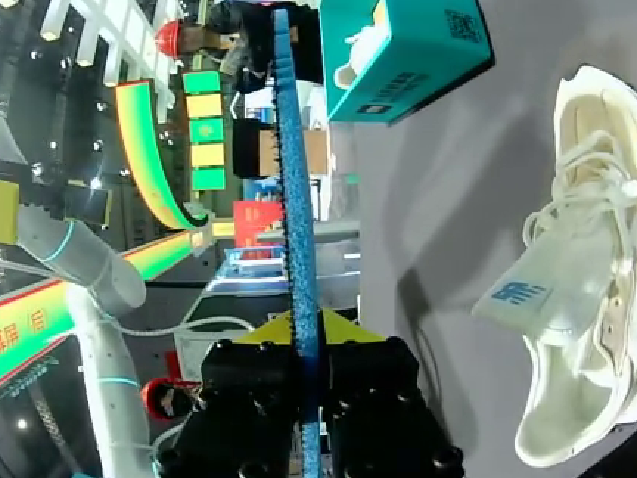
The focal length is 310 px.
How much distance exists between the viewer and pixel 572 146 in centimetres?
15.6

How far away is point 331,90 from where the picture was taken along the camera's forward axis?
611mm

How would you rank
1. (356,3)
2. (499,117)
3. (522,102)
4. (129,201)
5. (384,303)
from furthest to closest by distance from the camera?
(129,201) → (384,303) → (356,3) → (499,117) → (522,102)

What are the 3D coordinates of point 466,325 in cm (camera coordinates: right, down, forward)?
(21.7, 13.2, 41.3)

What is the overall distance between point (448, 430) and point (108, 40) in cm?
822.5

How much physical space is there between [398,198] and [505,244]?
33.1 centimetres

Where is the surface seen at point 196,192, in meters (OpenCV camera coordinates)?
(-3.096, -1.134, 7.479)

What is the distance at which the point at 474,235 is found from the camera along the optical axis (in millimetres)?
391

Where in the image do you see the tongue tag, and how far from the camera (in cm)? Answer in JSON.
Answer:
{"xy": [493, 312], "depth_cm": 13.5}

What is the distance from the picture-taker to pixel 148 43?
239.51 inches

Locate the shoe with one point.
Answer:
(627,198)

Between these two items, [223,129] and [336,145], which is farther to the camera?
[223,129]

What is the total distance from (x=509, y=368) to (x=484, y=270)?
0.444 ft

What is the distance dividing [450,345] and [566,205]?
1.204 ft

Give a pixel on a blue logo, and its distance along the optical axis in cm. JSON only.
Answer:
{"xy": [516, 292], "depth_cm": 13.0}

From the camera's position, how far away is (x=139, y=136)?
629.1cm

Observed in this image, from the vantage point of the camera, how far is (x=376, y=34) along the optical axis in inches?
15.36

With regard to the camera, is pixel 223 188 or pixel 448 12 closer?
pixel 448 12

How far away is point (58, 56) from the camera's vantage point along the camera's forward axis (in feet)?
11.88

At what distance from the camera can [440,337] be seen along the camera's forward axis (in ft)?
1.61
